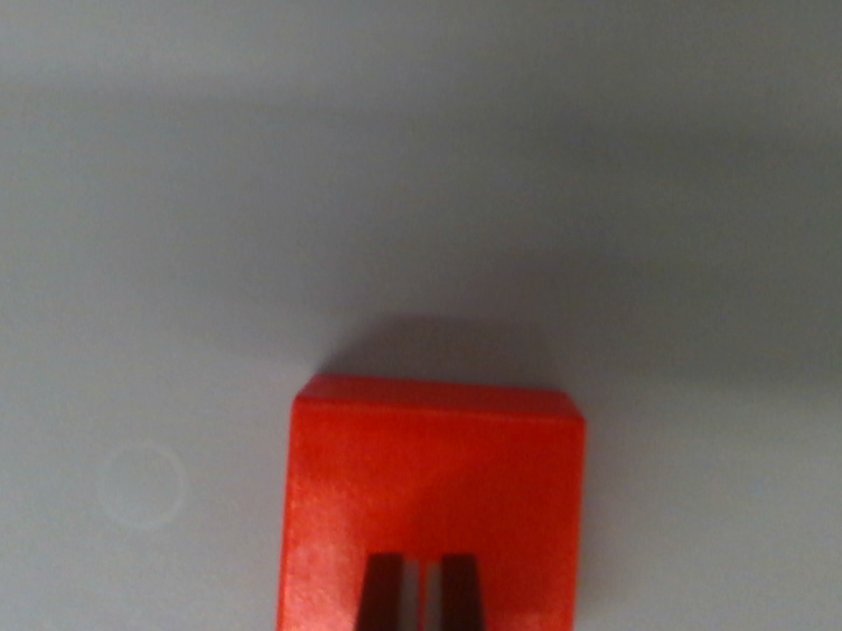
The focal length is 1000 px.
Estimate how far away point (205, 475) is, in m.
0.17
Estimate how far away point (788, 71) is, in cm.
16.6
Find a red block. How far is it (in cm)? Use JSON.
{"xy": [424, 470], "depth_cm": 15.0}
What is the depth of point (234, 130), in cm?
17.0
